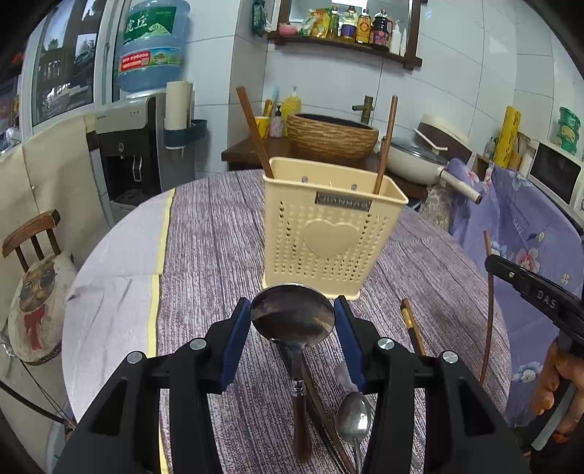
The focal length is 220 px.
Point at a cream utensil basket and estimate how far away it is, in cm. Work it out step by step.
Position in the image: (327, 228)
Opposite edges: (264, 220), (386, 240)
Span in pixels = sqrt((386 - 264)**2 + (240 - 220)**2) = 124 px
Physical span ~ 12.9 cm
Distance from the camera = focal length * physical span / span in pixels = 220 * 12.9 / 124 = 22.9 cm
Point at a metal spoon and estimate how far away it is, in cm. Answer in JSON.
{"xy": [353, 418], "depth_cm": 15.7}
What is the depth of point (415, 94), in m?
0.84
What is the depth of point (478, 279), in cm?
35.1
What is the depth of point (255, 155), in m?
0.76
